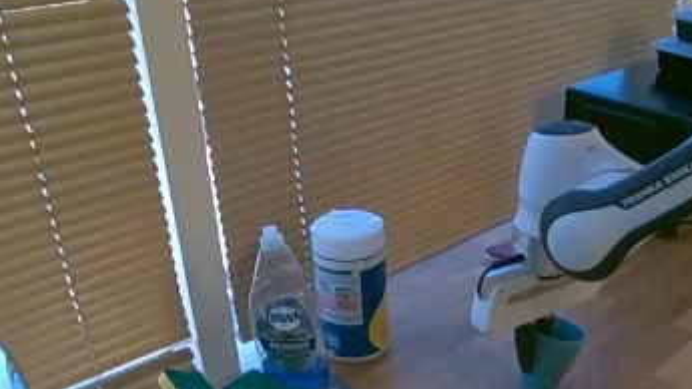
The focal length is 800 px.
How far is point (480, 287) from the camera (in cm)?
96.6
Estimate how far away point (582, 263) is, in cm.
83.0
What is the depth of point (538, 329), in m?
1.058
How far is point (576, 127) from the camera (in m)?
0.906
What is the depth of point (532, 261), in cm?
97.1
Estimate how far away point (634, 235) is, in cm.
79.7
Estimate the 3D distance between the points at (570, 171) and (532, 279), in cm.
14.9
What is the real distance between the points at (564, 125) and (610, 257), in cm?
19.2
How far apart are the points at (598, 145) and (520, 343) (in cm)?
29.6
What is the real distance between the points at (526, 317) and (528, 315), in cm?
0.4
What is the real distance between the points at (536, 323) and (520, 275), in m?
0.097
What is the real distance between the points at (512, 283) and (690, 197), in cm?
26.8
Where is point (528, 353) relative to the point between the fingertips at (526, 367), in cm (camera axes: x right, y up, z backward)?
-0.2, 2.1, 3.3
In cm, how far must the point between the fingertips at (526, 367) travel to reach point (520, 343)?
4.7
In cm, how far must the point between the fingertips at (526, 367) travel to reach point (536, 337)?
5.9
